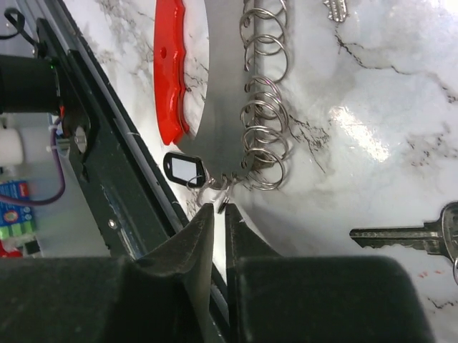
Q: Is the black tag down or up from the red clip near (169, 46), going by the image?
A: down
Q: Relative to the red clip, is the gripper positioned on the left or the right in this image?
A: right
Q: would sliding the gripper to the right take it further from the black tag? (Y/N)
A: Y
